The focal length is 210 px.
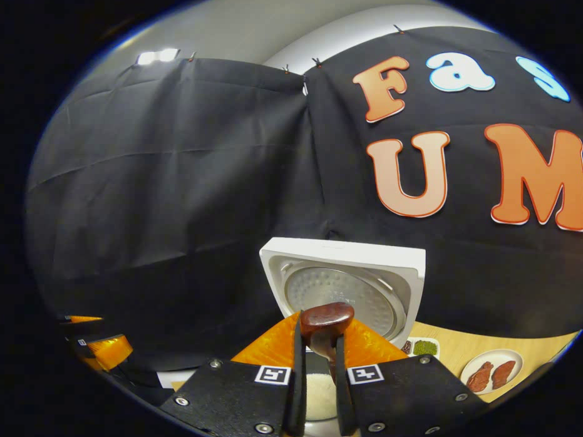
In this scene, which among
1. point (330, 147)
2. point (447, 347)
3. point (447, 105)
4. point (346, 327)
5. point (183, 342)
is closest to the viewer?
point (346, 327)

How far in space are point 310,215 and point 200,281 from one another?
0.581 m

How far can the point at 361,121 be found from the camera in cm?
72.0

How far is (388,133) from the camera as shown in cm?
61.7

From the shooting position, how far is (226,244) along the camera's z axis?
0.679 meters

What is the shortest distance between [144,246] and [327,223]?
2.673ft

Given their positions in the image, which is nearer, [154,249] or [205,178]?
[154,249]

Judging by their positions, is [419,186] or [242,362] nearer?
[242,362]

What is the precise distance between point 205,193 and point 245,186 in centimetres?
16.6

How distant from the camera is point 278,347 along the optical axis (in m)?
0.089

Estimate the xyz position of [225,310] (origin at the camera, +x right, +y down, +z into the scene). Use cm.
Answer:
(-26.2, 38.7, 65.8)

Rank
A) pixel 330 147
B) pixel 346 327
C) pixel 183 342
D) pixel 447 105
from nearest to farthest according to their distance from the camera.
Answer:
1. pixel 346 327
2. pixel 447 105
3. pixel 183 342
4. pixel 330 147

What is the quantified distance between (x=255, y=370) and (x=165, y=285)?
0.633 meters

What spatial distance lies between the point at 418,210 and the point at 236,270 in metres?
0.689

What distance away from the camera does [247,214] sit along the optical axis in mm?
740

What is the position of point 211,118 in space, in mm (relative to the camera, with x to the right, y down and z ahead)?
(-334, -453, 664)

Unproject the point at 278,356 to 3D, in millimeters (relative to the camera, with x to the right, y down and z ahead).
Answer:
(-9, 80, 80)

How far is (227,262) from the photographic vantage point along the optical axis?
676mm

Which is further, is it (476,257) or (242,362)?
(476,257)

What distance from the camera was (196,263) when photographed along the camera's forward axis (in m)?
0.603

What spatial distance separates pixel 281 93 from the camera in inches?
36.02

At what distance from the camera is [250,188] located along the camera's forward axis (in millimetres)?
753

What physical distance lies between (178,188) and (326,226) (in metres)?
0.702
